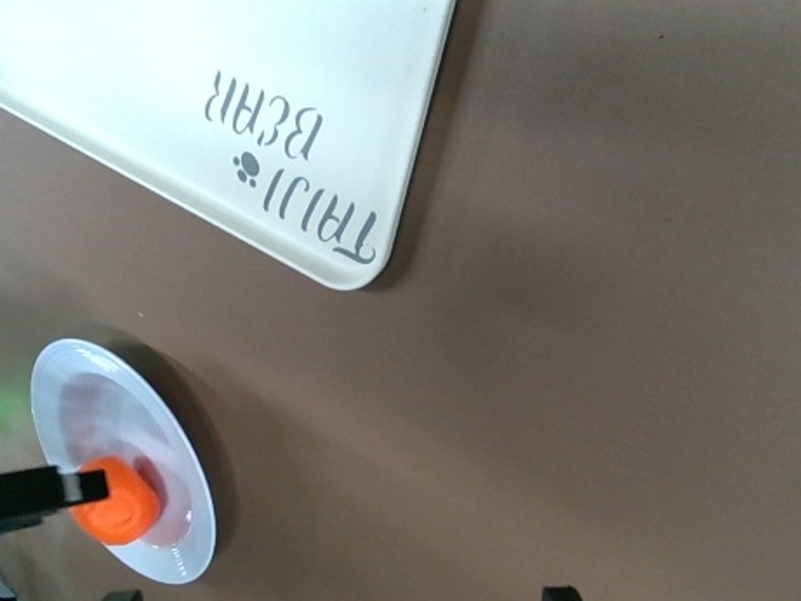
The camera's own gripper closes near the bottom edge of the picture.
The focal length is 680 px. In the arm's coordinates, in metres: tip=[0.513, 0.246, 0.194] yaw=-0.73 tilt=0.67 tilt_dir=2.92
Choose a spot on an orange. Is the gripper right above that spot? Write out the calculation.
Orange: at (117, 501)
Going straight down, the gripper lands at: (600, 336)
Error right in the picture ≈ -0.353 m
Error up in the picture ≈ -0.206 m
Picture right, in the arm's axes = (cos(yaw), sin(yaw)) = (cos(-0.73), sin(-0.73)) = (0.745, -0.667)
Picture up, in the arm's axes = (-sin(yaw), cos(yaw)) = (0.667, 0.745)
Move = error right × picture right + error up × picture up = -0.353 × (0.745, -0.667) + (-0.206) × (0.667, 0.745) = (-0.400, 0.082) m
New position = tip + move = (0.513, 0.246) + (-0.400, 0.082) = (0.113, 0.328) m
Length of the move = √((-0.400)² + 0.082²) = 0.408 m
Lined up (within 0.02 m)? 0.408 ≥ 0.02, so no
